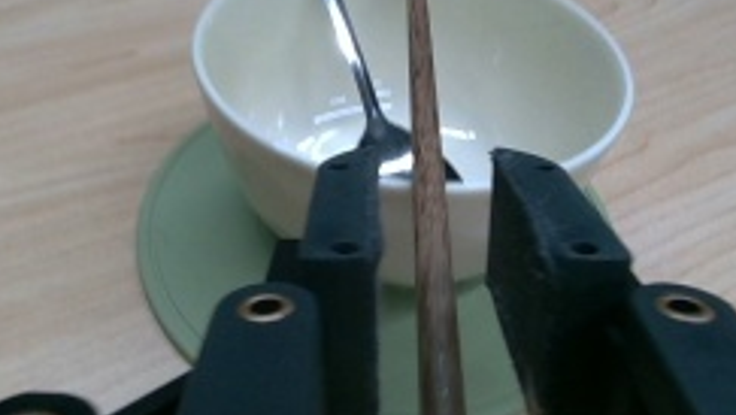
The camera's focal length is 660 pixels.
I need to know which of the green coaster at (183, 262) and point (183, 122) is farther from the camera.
point (183, 122)
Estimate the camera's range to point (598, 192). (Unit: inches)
roughly 9.8 inches
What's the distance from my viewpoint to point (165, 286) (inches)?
roughly 7.8 inches
